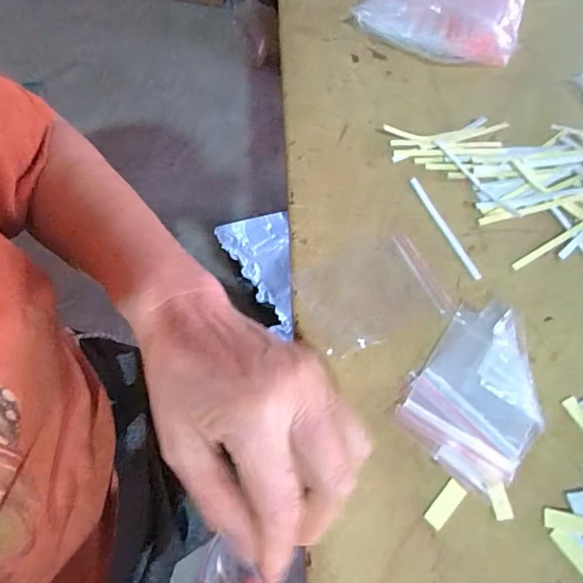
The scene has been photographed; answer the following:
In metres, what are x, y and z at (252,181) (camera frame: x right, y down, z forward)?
(-0.113, -0.320, 1.305)

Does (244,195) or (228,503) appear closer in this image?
(228,503)

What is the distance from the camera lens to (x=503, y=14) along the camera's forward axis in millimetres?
456

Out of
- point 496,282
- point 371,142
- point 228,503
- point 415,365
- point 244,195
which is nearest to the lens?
point 228,503

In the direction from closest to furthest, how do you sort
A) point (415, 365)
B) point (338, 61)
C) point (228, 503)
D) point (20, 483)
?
point (228, 503), point (20, 483), point (415, 365), point (338, 61)

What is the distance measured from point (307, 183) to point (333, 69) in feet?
0.50

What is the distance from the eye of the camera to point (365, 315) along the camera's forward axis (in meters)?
0.31

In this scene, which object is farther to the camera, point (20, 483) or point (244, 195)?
point (244, 195)

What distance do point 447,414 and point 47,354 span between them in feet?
0.79

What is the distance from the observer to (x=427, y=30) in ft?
1.49

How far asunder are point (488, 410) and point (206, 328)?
18.0 centimetres

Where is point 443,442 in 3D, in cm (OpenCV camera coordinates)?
(9.1, 8.9, 26.7)

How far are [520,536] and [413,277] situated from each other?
0.17 metres

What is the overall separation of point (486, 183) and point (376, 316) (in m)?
0.16

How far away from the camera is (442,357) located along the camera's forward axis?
0.30 m

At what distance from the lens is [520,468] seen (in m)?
0.26

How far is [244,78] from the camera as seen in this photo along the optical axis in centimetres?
139.3

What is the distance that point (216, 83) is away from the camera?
143.5 cm

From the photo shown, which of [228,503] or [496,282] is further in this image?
[496,282]

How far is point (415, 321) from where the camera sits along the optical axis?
30.9 cm

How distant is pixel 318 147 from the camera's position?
15.20 inches

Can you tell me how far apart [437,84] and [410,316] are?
0.26m

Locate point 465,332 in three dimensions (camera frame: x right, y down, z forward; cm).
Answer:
(11.8, 2.8, 30.4)
